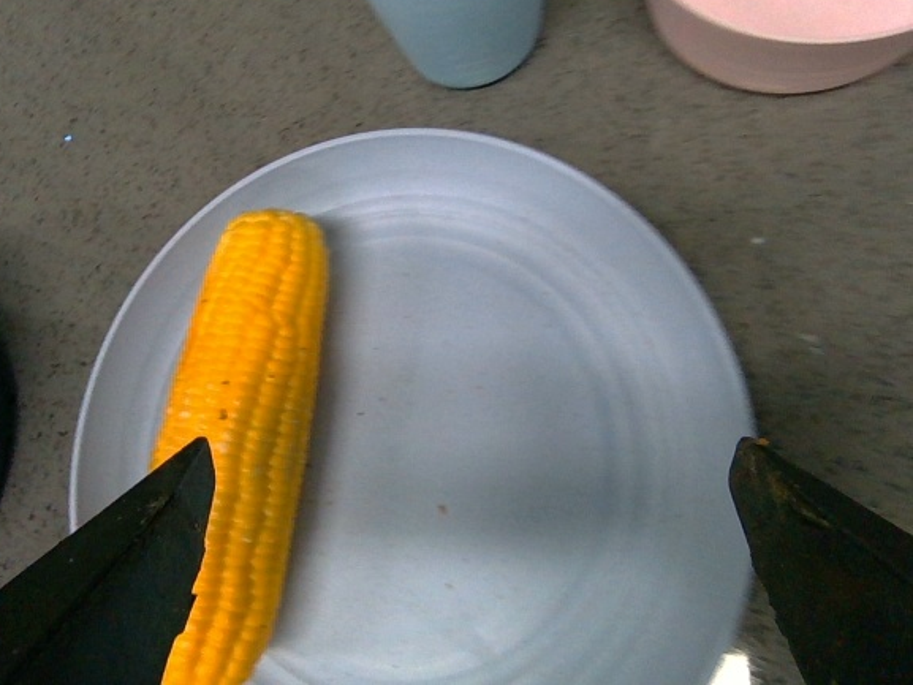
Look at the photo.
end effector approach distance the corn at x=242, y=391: 0.079 m
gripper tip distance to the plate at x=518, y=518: 0.114 m
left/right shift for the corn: 0.058 m left
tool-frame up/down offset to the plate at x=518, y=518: 0.089 m down
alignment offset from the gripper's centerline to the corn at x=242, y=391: 0.058 m left, 0.048 m down
